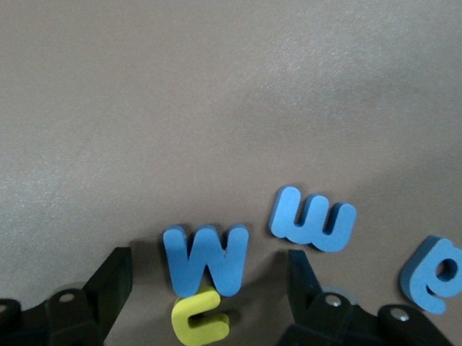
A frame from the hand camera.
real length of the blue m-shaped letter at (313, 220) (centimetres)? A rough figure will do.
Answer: 4 cm
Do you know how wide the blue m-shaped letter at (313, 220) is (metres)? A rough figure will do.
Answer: 0.02 m
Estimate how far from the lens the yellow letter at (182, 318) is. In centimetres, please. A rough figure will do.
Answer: 15 cm
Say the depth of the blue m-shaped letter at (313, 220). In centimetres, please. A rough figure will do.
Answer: 15 cm
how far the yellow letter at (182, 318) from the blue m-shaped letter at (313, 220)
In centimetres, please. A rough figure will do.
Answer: 7 cm
